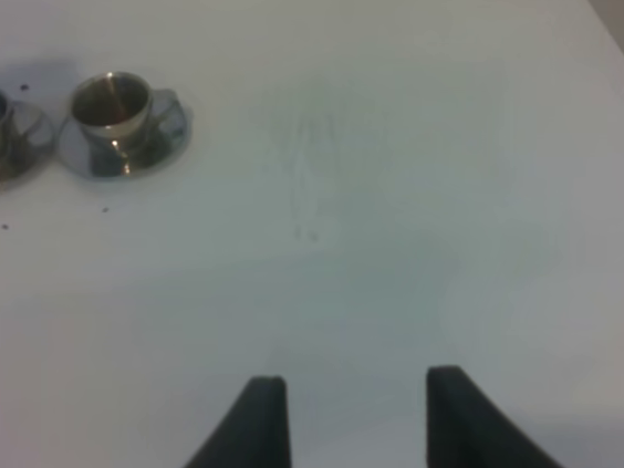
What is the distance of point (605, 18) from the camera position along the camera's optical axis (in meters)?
0.567

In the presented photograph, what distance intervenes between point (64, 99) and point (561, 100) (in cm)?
38.3

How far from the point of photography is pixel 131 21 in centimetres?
59.6

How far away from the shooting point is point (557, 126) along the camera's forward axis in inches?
19.01

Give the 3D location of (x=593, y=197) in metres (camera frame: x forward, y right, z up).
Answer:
(0.440, 0.185, 0.024)

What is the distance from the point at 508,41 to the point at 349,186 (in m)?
0.205

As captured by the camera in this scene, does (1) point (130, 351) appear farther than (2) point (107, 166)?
No

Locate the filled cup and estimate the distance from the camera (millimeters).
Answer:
(112, 104), 489 millimeters

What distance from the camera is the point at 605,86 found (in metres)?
0.507

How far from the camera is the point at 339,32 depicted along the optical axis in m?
0.569

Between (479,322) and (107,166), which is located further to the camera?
(107,166)

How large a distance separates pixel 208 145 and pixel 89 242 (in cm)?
11.1

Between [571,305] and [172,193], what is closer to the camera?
[571,305]

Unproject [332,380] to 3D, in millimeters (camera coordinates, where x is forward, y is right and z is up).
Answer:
(369, 11, -81)

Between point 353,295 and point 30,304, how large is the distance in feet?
0.647

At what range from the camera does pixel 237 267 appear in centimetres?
42.1

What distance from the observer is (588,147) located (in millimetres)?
468

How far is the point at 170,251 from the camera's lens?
432 mm
